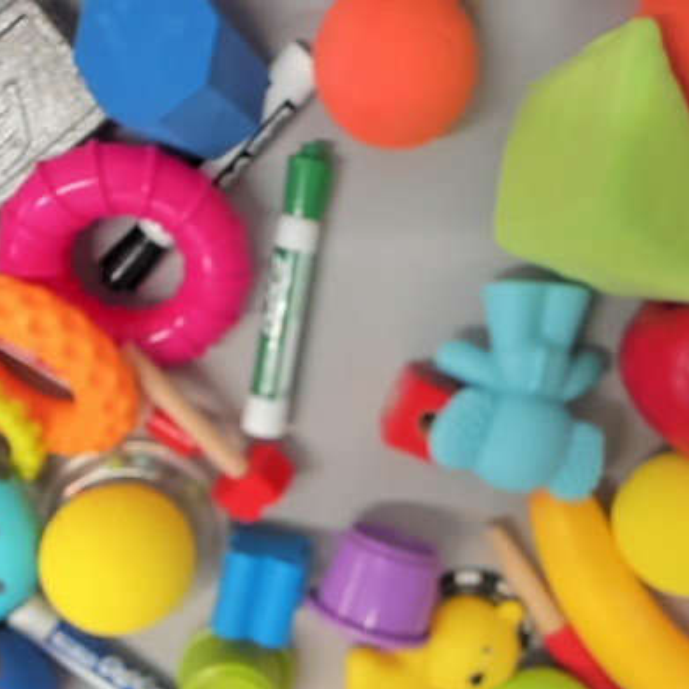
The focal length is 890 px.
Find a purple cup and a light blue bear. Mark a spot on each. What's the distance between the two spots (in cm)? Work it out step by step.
Purple cup: pixel (377, 591), depth ≈ 37.9 cm
Light blue bear: pixel (506, 427), depth ≈ 35.9 cm
Difference in the image plane ≈ 8.7 cm
Depth difference = 37.9 - 35.9 = 2.0 cm
Total distance = sqrt(difference in the image plane^2 + depth difference^2) = sqrt(8.7^2 + 2.0^2) = 8.9 cm
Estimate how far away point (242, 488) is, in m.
0.380
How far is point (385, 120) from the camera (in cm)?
32.2
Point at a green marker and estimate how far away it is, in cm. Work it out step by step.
Position in the image: (311, 175)
Edge pixels: (262, 437), (314, 143)
Size in pixels = sqrt((314 - 262)^2 + (437 - 143)^2) = 299 px
Real size ≈ 12.3 cm
Distance = focal length * real size / size in pixels = 890 * 12.3 / 299 = 36.6 cm
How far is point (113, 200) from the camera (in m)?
0.329
